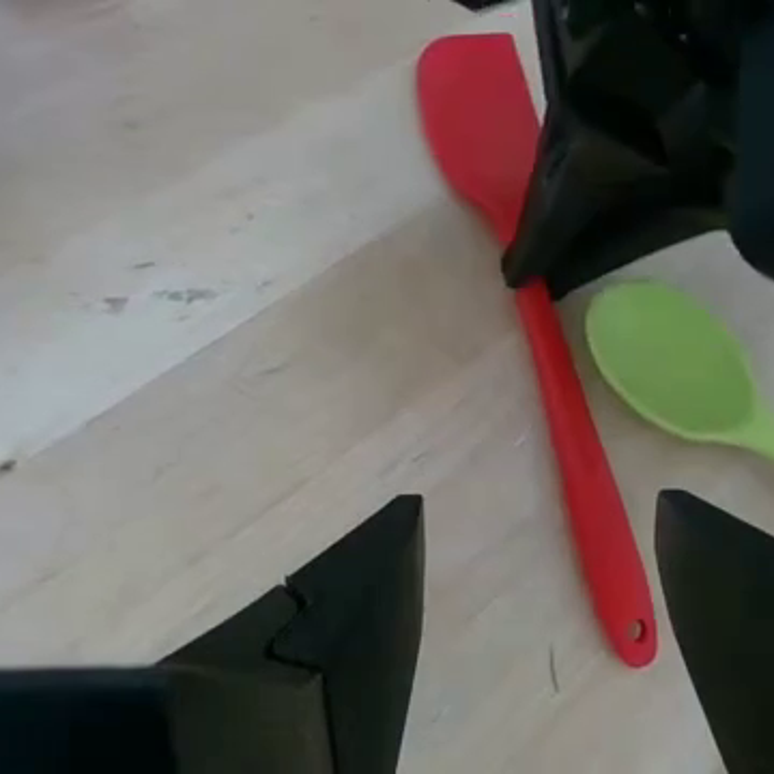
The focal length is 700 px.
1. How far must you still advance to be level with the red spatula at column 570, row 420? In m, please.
I'd say 0.091 metres.
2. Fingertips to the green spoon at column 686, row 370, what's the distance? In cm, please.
Around 12.0 centimetres, I'd say.
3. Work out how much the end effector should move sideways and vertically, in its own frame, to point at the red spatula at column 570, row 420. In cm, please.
It's 1.9 centimetres right and 2.1 centimetres down.
